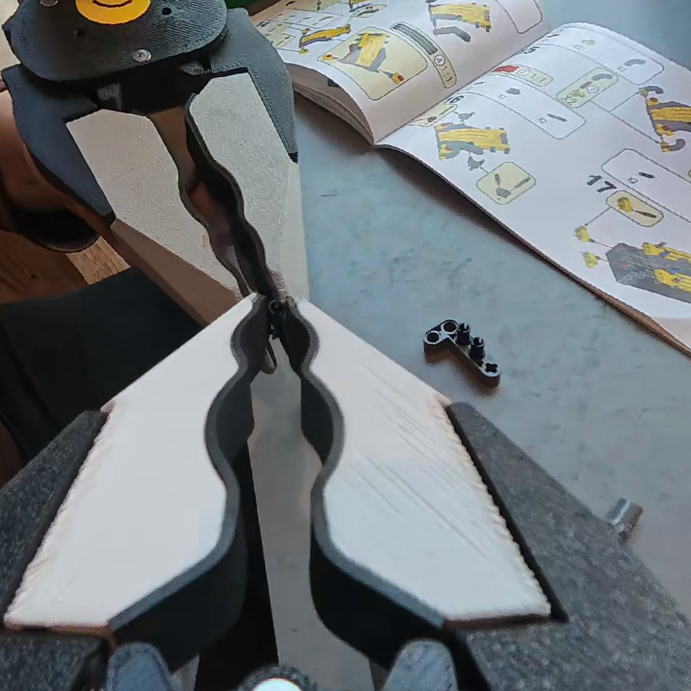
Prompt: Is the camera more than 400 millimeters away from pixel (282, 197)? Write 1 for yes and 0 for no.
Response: 0

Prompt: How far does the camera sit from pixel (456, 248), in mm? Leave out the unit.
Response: 257

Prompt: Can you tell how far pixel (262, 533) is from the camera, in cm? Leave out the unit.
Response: 20

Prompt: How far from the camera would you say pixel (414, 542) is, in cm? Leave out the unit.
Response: 7

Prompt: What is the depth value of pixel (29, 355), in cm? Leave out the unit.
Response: 39

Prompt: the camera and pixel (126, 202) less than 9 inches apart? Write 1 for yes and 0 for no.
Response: 1

